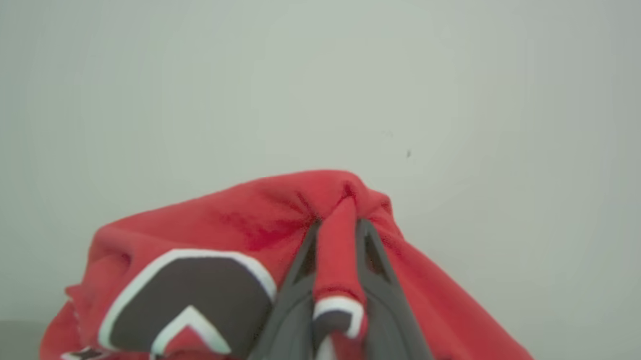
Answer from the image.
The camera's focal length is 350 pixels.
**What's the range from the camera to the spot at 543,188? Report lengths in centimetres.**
44.5

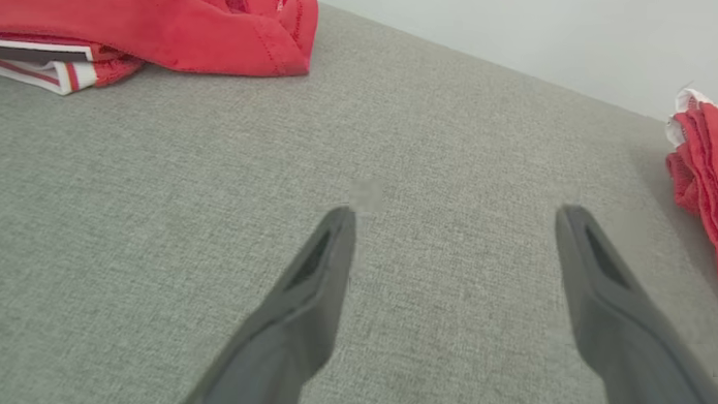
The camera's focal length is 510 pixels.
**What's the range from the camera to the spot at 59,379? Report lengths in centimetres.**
17.6

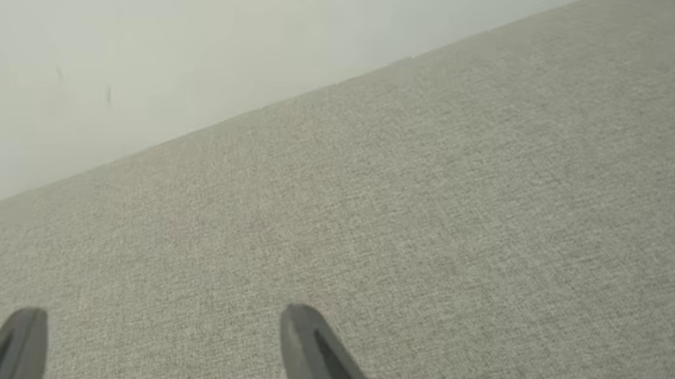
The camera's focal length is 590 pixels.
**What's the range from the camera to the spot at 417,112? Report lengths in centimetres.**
34.1

